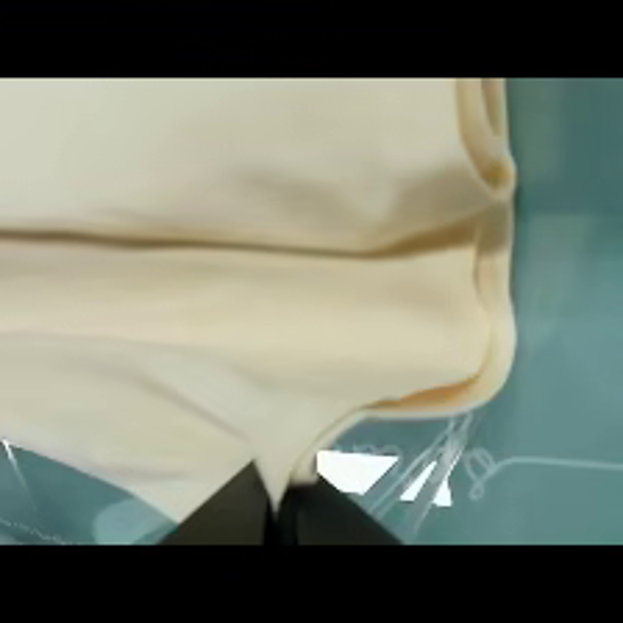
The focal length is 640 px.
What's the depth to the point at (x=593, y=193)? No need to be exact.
17 cm

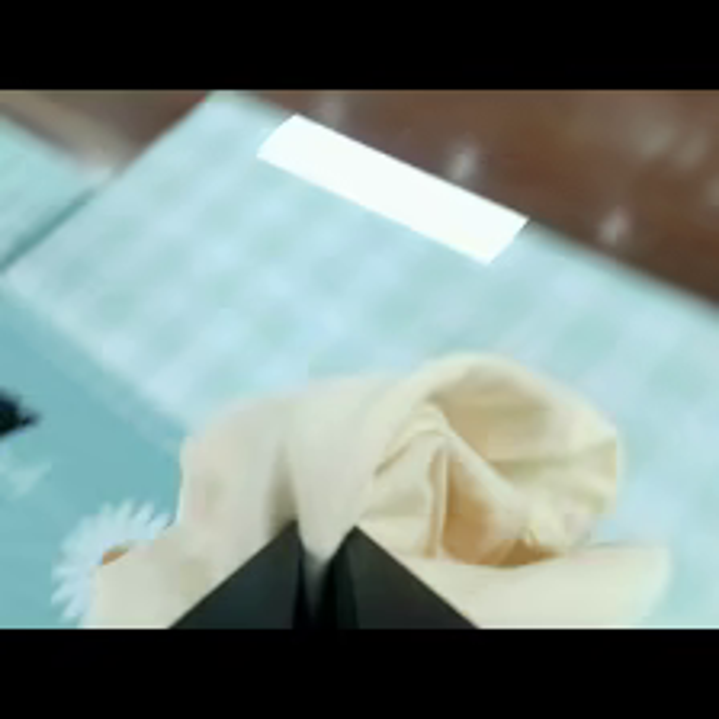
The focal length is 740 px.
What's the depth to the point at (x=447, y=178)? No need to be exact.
70 cm

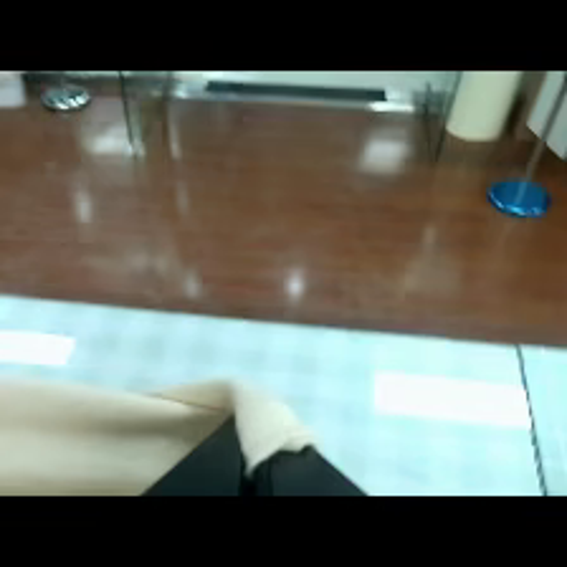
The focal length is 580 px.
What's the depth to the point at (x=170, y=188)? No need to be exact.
92 cm

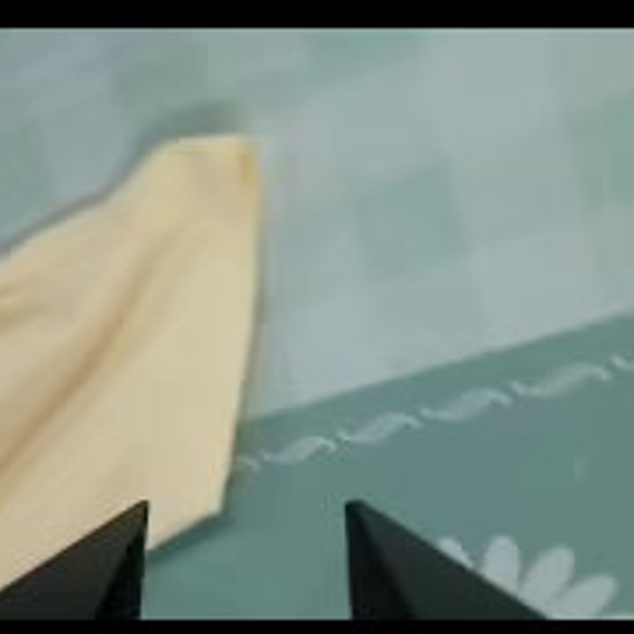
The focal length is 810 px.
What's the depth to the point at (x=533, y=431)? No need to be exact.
33 cm

